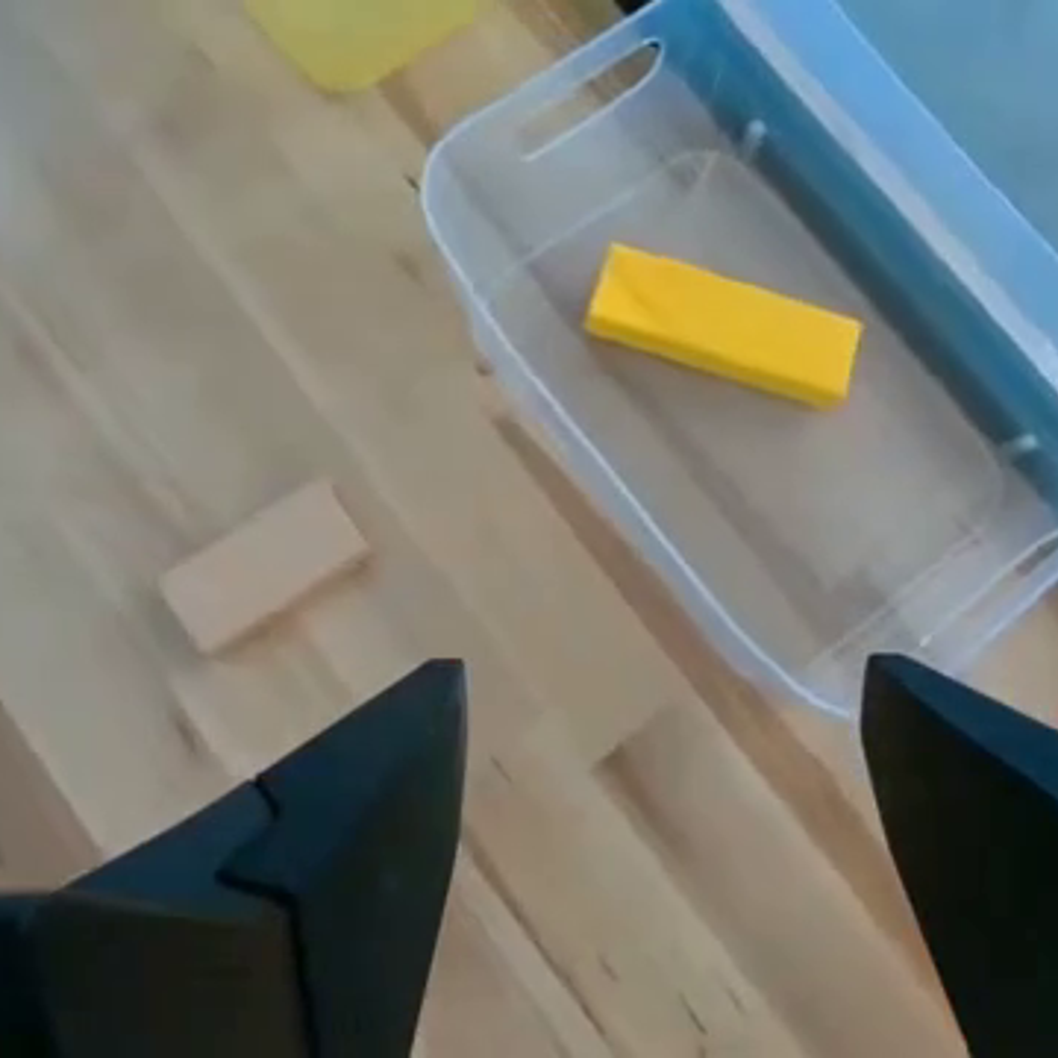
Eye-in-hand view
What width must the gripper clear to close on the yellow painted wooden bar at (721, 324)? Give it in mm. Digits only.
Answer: 34
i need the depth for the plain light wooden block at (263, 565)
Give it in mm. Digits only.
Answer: 301
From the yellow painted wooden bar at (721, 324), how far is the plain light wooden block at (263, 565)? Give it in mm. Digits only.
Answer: 170
